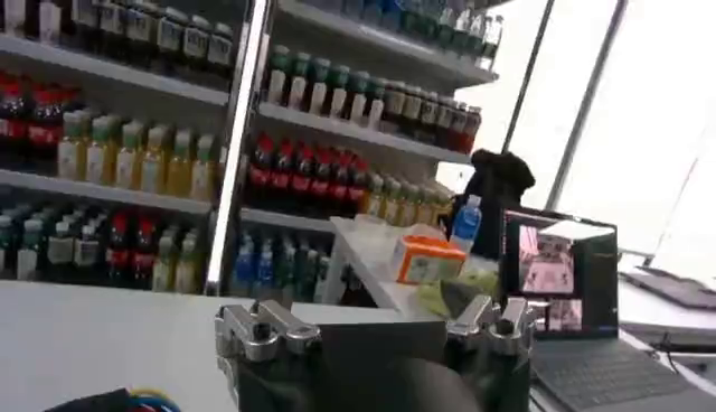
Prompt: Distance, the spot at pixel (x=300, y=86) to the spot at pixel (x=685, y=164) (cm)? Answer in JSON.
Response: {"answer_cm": 284.1}

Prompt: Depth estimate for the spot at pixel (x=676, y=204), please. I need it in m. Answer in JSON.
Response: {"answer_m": 2.656}

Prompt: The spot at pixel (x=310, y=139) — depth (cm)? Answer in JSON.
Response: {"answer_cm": 156.5}

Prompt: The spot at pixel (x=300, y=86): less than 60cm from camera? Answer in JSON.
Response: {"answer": false}

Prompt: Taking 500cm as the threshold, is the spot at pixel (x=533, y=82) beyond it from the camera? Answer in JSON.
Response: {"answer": false}

